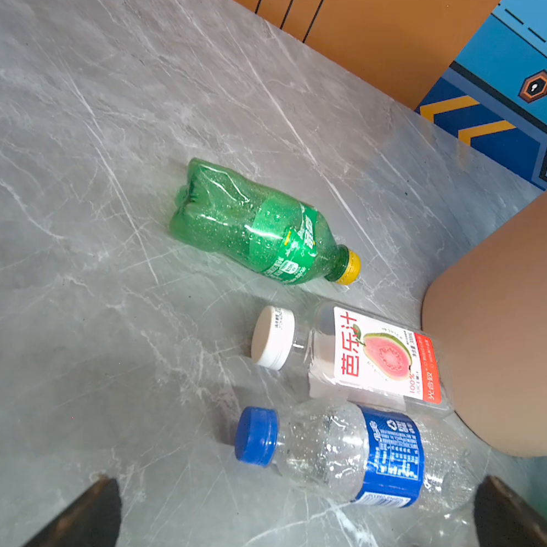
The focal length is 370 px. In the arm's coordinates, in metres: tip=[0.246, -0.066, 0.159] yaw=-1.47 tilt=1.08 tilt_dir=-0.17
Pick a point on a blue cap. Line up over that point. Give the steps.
Blue cap: at (259, 422)
Where the gripper would land: (174, 518)
Gap right in the image ≈ 0.033 m
Gap up in the image ≈ 0.044 m
Image right, in the arm's axes = (cos(yaw), sin(yaw)) = (cos(-1.47), sin(-1.47)) = (0.101, -0.995)
Image up, in the arm's axes = (-sin(yaw), cos(yaw)) = (0.995, 0.101)
Move = gap right × image right + gap up × image up = 0.033 × (0.101, -0.995) + 0.044 × (0.995, 0.101) = (0.047, -0.028) m
Goal = tip + move = (0.246, -0.066) + (0.047, -0.028) = (0.293, -0.094) m
Length of the move = √(0.047² + (-0.028)²) = 0.055 m
Lined up before moving (within 0.02 m)? 0.055 ≥ 0.02, so no
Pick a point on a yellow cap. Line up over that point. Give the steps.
Yellow cap: at (350, 275)
Where the gripper would land: (174, 518)
Gap right in the image ≈ 0.118 m
Gap up in the image ≈ 0.172 m
Image right, in the arm's axes = (cos(yaw), sin(yaw)) = (cos(-1.47), sin(-1.47)) = (0.101, -0.995)
Image up, in the arm's axes = (-sin(yaw), cos(yaw)) = (0.995, 0.101)
Move = gap right × image right + gap up × image up = 0.118 × (0.101, -0.995) + 0.172 × (0.995, 0.101) = (0.183, -0.100) m
Goal = tip + move = (0.246, -0.066) + (0.183, -0.100) = (0.429, -0.166) m
Length of the move = √(0.183² + (-0.100)²) = 0.209 m
Lined up before moving (within 0.02 m)? 0.209 ≥ 0.02, so no
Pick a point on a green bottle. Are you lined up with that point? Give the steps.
Green bottle: at (237, 218)
Where the gripper would land: (174, 518)
Gap right in the image ≈ 0.003 m
Gap up in the image ≈ 0.163 m
Image right, in the arm's axes = (cos(yaw), sin(yaw)) = (cos(-1.47), sin(-1.47)) = (0.101, -0.995)
Image up, in the arm's axes = (-sin(yaw), cos(yaw)) = (0.995, 0.101)
Move = gap right × image right + gap up × image up = 0.003 × (0.101, -0.995) + 0.163 × (0.995, 0.101) = (0.162, 0.013) m
Goal = tip + move = (0.246, -0.066) + (0.162, 0.013) = (0.408, -0.053) m
Length of the move = √(0.162² + 0.013²) = 0.163 m
Lined up (within 0.02 m)? 0.163 ≥ 0.02, so no
